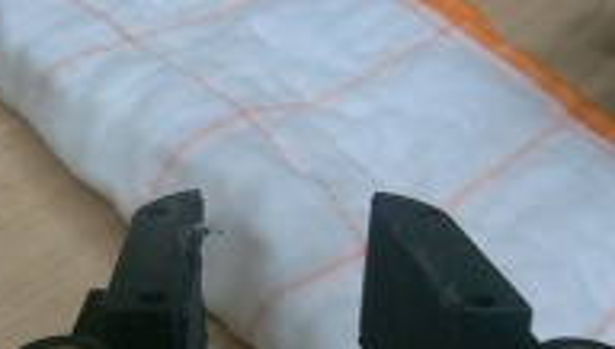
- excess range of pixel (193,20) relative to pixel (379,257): 10.4 cm.
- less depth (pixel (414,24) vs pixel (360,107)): Pixel (360,107).
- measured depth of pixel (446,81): 21.5 cm.
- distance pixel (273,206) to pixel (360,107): 5.4 cm.
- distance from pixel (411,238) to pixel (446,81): 13.2 cm.
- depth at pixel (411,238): 9.1 cm.
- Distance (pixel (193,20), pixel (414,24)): 7.4 cm.
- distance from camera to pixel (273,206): 15.2 cm.
